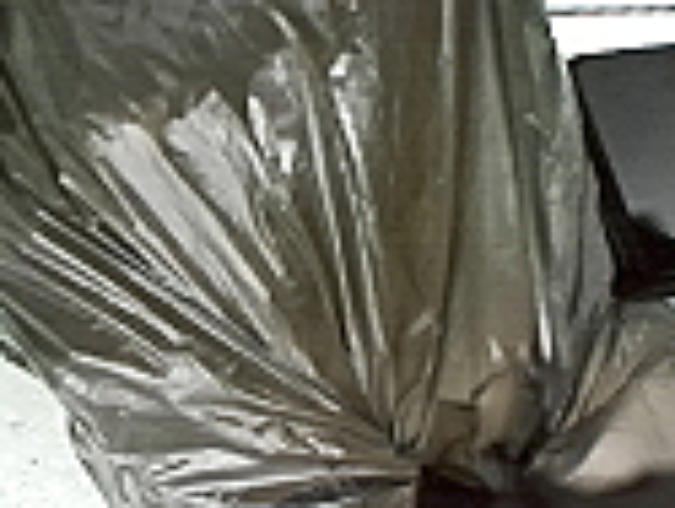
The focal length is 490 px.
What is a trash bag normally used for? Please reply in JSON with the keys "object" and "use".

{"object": "trash bag", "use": "holding rubbish so it can be thrown away"}

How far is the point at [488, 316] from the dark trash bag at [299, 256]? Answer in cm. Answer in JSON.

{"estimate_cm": 5.6}

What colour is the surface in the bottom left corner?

White or very pale grey

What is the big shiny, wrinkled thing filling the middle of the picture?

It looks like a thin plastic trash bag, gathered together near the bottom.

